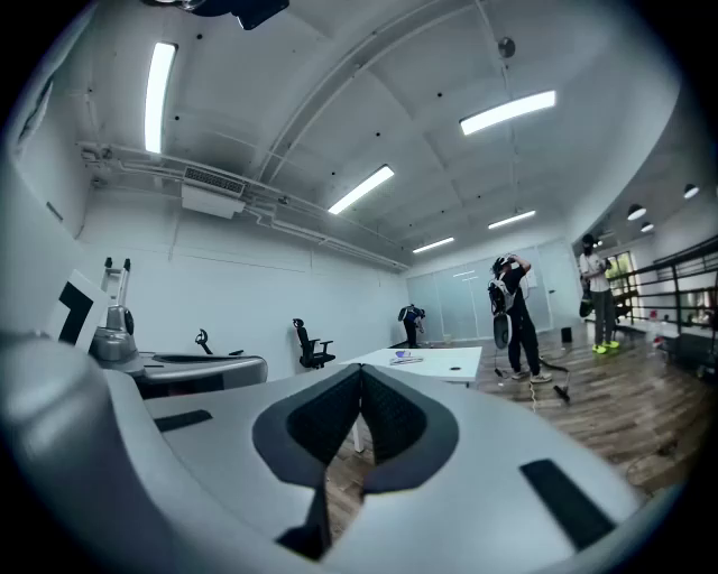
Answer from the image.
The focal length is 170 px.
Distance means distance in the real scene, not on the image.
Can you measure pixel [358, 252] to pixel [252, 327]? 2.83 m.
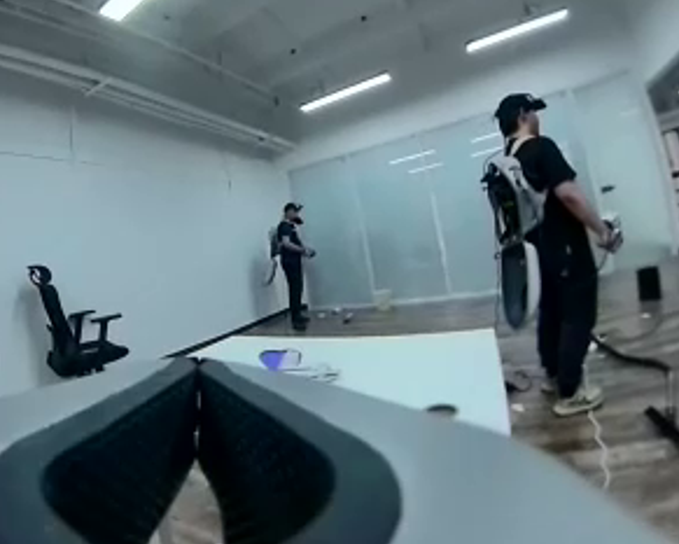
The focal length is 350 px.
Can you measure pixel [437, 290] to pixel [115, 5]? 4.90 m.
